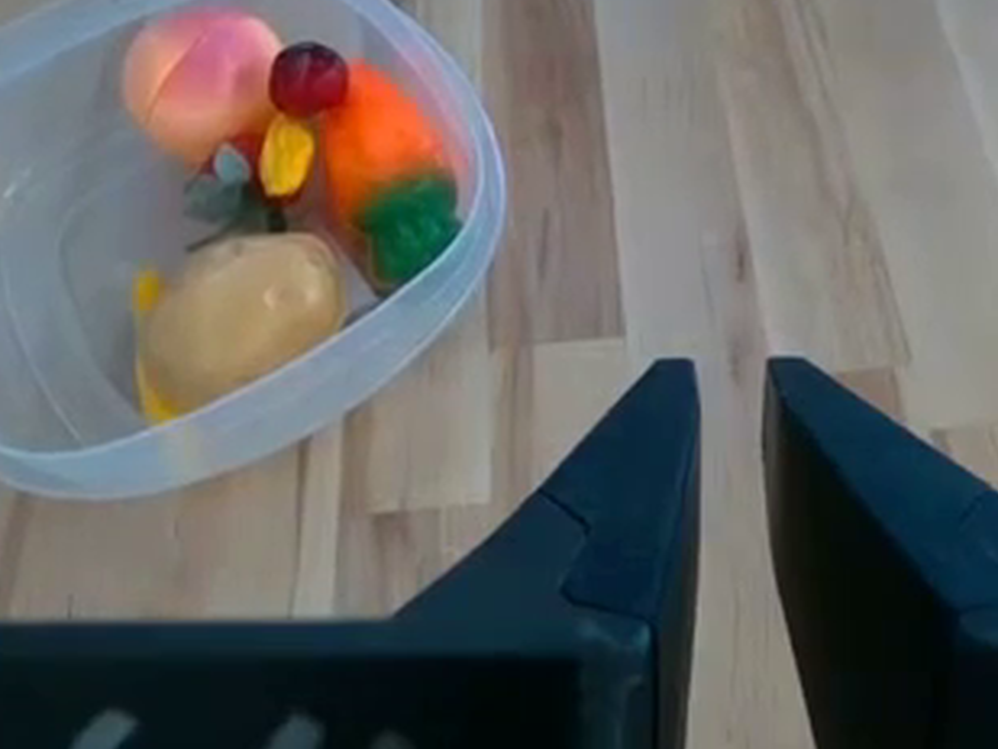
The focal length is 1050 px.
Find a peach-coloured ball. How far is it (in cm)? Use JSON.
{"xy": [195, 69], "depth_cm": 33.2}
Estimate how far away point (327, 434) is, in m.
0.312
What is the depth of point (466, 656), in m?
0.035
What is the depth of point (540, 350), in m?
0.328
